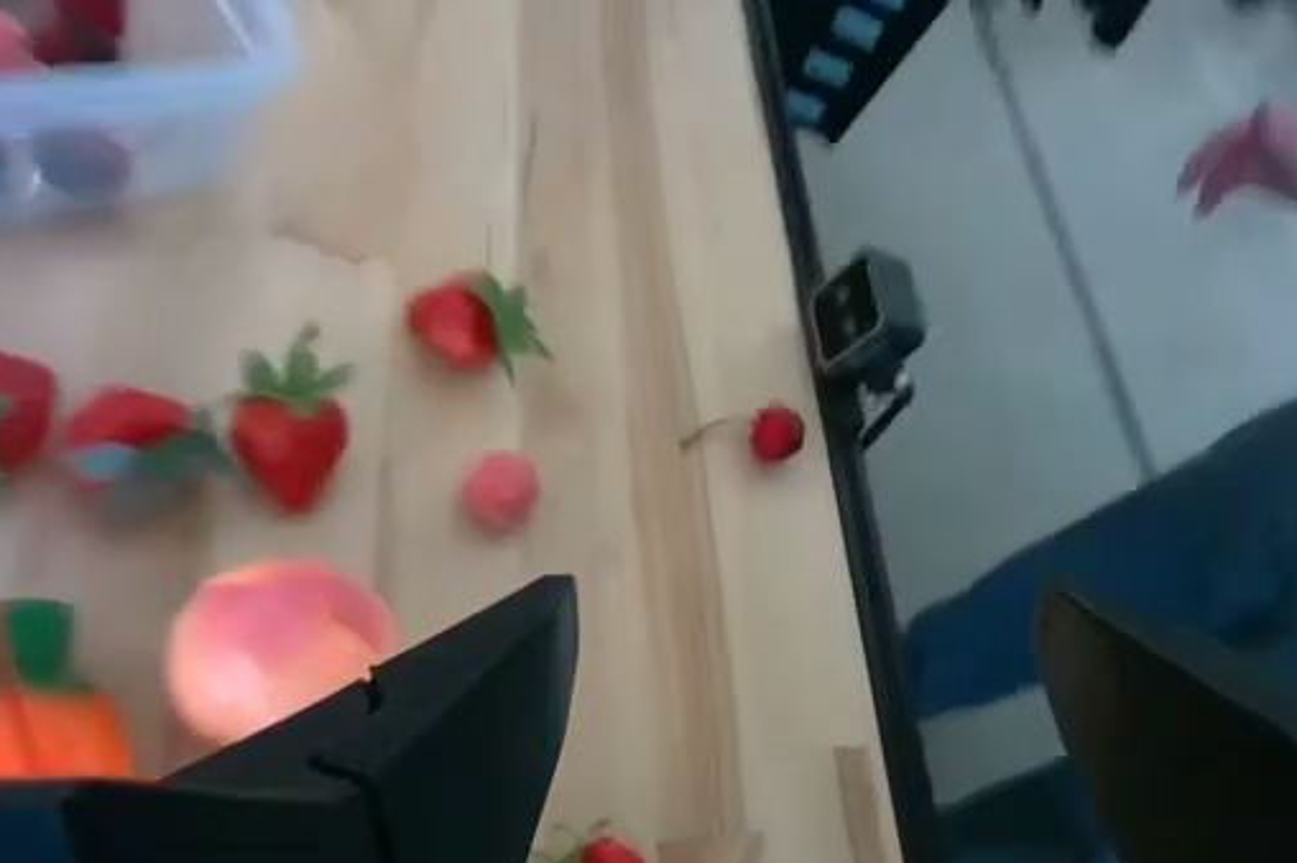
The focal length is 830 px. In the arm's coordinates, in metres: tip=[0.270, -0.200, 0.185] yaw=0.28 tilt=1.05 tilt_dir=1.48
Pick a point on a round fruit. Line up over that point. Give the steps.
Round fruit: at (274, 649)
Where the gripper would land: (432, 834)
Gap right in the image ~ -0.056 m
Gap up in the image ~ 0.039 m
Image right, in the arm's axes = (cos(yaw), sin(yaw)) = (cos(0.28), sin(0.28)) = (0.961, 0.276)
Image up, in the arm's axes = (-sin(yaw), cos(yaw)) = (-0.276, 0.961)
Move = gap right * image right + gap up * image up = -0.056 * (0.961, 0.276) + 0.039 * (-0.276, 0.961) = (-0.065, 0.022) m
Target = tip + move = (0.270, -0.200) + (-0.065, 0.022) = (0.205, -0.178) m
Distance to move = sqrt((-0.065)**2 + 0.022**2) = 0.069 m
Lined up already (within 0.02 m)? 0.069 >= 0.02, so no
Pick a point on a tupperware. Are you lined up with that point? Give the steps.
Tupperware: at (88, 116)
Where the gripper would land: (432, 834)
Gap right in the image ~ -0.145 m
Gap up in the image ~ 0.165 m
Image right, in the arm's axes = (cos(yaw), sin(yaw)) = (cos(0.28), sin(0.28)) = (0.961, 0.276)
Image up, in the arm's axes = (-sin(yaw), cos(yaw)) = (-0.276, 0.961)
Move = gap right * image right + gap up * image up = -0.145 * (0.961, 0.276) + 0.165 * (-0.276, 0.961) = (-0.185, 0.119) m
Target = tip + move = (0.270, -0.200) + (-0.185, 0.119) = (0.085, -0.081) m
Distance to move = sqrt((-0.185)**2 + 0.119**2) = 0.220 m
Lined up (within 0.02 m)? 0.220 >= 0.02, so no
